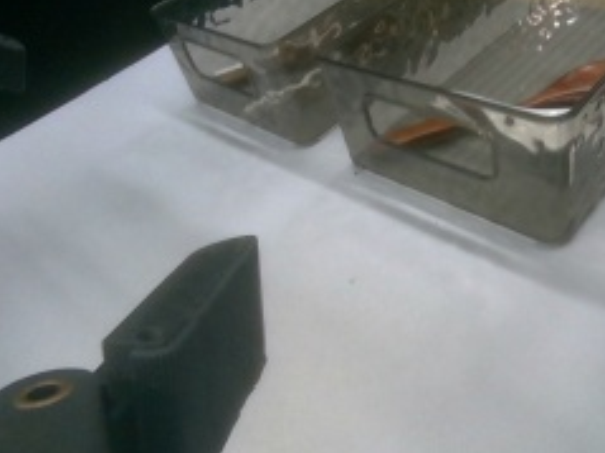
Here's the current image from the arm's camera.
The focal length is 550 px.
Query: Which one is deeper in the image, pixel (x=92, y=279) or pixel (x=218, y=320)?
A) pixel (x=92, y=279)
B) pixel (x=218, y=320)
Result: A) pixel (x=92, y=279)
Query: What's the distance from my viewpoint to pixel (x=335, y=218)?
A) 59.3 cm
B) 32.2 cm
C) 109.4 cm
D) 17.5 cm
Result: B) 32.2 cm
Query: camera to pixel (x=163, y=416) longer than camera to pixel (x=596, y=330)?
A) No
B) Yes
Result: A) No
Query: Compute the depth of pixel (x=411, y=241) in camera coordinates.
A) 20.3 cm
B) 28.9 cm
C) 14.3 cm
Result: B) 28.9 cm
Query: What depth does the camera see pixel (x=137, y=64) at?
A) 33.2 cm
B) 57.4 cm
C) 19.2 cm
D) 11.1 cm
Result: B) 57.4 cm
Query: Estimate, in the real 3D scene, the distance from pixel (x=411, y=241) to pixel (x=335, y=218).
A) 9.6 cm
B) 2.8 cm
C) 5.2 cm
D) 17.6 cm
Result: C) 5.2 cm
